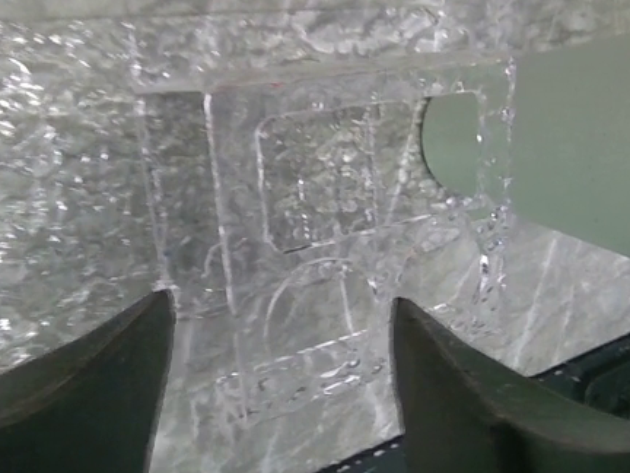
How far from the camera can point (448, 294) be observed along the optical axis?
1.007 feet

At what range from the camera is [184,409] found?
244mm

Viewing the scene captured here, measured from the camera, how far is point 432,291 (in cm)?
30.0

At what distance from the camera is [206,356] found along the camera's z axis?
0.799 ft

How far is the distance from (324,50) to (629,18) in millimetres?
206

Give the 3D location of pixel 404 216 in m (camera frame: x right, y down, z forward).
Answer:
(0.043, -0.010, 0.279)

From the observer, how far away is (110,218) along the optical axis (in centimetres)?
21.1

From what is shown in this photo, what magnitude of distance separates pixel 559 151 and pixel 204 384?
0.168 meters

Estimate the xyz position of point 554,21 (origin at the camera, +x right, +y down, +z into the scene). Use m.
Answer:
(0.126, -0.113, 0.302)

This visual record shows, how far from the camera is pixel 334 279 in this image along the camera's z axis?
0.267m

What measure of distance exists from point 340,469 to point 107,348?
0.731 feet

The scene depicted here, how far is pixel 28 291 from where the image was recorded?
0.663 ft

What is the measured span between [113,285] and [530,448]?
185mm

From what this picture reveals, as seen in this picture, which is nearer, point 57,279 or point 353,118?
point 57,279

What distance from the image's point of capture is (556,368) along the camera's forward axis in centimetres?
36.9

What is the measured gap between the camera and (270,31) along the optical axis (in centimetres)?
22.6

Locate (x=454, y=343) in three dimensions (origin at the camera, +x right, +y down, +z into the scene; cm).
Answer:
(2.6, 2.0, 10.8)

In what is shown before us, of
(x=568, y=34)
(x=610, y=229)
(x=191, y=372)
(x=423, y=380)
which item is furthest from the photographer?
(x=568, y=34)

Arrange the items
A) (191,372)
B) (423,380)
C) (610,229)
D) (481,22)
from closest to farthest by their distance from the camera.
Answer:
(423,380) < (610,229) < (191,372) < (481,22)

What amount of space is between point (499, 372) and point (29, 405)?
0.234 feet

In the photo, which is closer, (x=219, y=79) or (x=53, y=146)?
(x=53, y=146)

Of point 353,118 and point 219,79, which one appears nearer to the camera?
point 219,79

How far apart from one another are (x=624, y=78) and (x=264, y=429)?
205 millimetres
